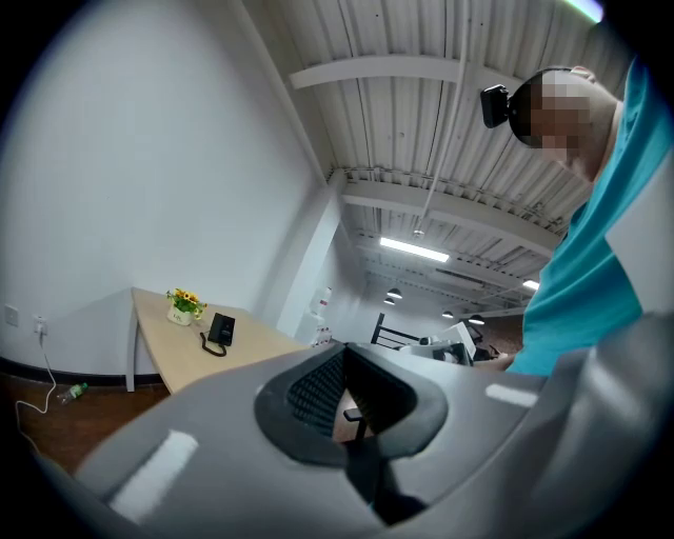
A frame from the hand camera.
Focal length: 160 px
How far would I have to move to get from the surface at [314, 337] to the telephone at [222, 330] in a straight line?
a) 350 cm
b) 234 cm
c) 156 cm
c
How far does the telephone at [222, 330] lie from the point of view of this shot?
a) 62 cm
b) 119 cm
a
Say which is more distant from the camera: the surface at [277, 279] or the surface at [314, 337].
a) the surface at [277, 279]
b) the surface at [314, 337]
b
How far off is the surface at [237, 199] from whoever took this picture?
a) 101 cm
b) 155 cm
a
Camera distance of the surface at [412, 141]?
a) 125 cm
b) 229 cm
a
